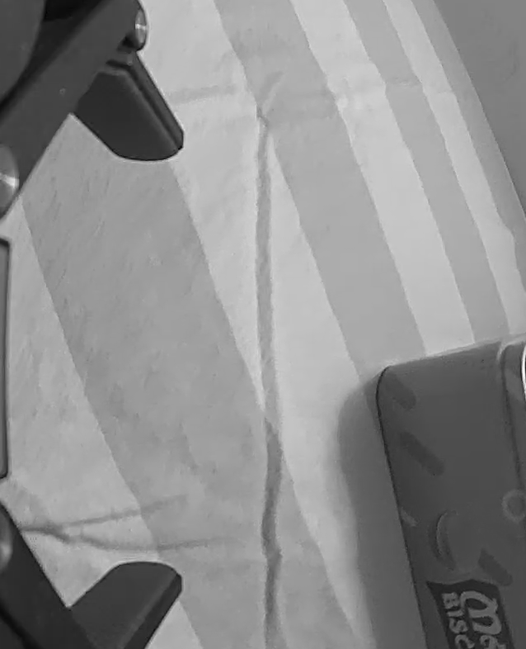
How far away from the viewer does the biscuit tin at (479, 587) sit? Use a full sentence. In this image, the depth of the biscuit tin at (479, 587) is roughly 244mm.
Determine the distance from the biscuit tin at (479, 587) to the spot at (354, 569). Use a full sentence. The distance separating the biscuit tin at (479, 587) and the spot at (354, 569) is roughly 58mm.
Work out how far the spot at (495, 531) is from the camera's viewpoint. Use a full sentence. The camera sees the spot at (495, 531) at a depth of 237mm.
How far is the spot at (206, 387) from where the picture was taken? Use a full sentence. The depth at the spot at (206, 387) is 217mm.
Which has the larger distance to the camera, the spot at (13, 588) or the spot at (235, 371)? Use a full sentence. Depth comparison of the spot at (13, 588) and the spot at (235, 371): the farther is the spot at (235, 371).
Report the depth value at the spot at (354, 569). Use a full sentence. In camera coordinates, the spot at (354, 569) has a depth of 245mm.
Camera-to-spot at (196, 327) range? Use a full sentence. The spot at (196, 327) has a depth from the camera of 221mm.
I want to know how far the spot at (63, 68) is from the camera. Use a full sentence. Along the camera's viewing axis, the spot at (63, 68) is 76mm out.
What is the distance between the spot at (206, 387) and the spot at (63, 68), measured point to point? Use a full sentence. The spot at (206, 387) and the spot at (63, 68) are 152mm apart.
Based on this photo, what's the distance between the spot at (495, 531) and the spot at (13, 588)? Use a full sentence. The real-world distance between the spot at (495, 531) and the spot at (13, 588) is approximately 223mm.
